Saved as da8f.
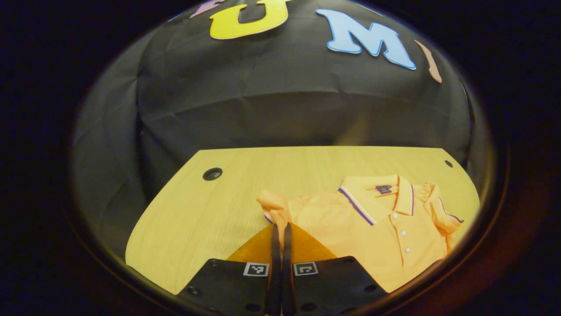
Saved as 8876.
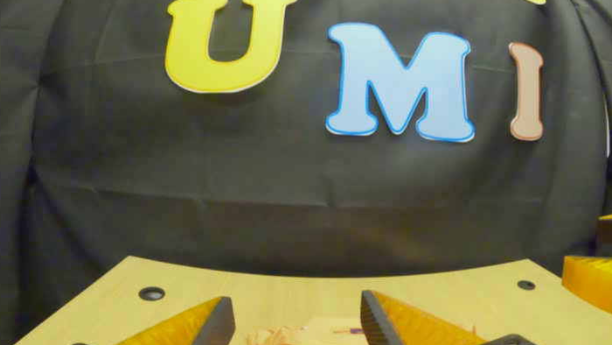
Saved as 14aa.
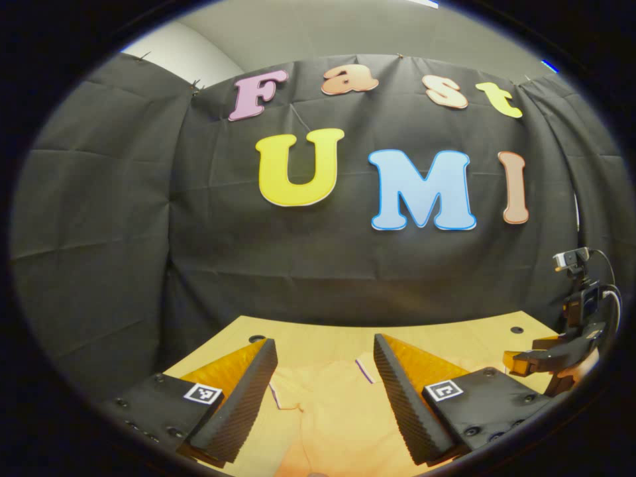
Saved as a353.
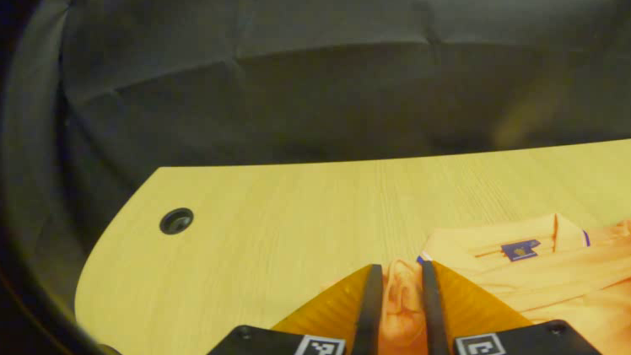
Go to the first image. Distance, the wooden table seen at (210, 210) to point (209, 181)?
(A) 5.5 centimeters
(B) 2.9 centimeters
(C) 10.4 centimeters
C
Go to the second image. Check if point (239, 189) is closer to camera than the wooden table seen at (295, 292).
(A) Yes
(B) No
B
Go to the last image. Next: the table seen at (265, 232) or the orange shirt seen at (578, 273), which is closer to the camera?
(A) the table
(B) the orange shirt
B
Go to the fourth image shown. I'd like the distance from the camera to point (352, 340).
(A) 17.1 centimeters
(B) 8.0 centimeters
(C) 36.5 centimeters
B
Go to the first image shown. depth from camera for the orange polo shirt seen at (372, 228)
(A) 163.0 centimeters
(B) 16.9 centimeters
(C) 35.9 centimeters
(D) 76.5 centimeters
B
